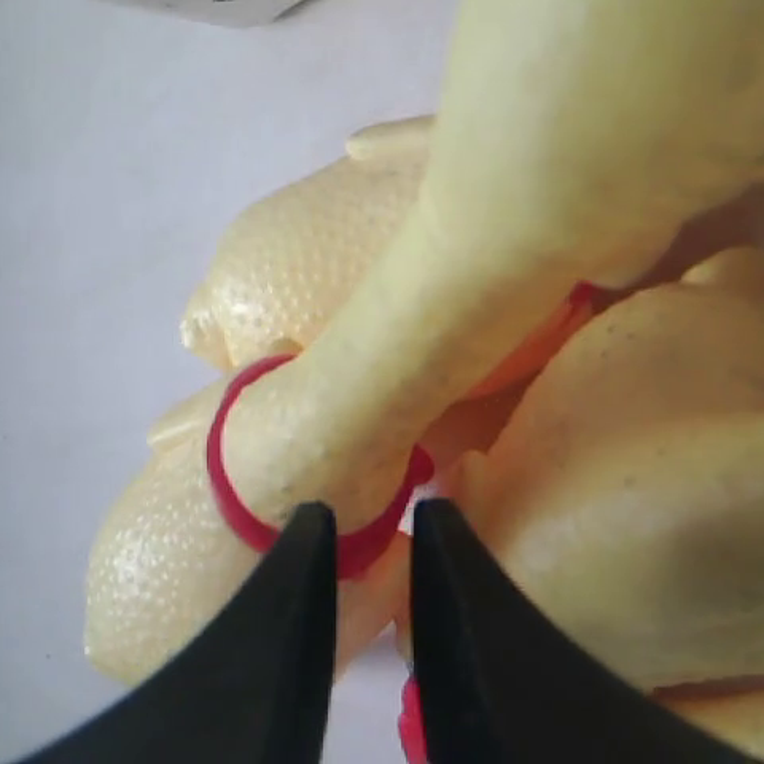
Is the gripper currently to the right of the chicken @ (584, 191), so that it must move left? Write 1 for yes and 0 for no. 0
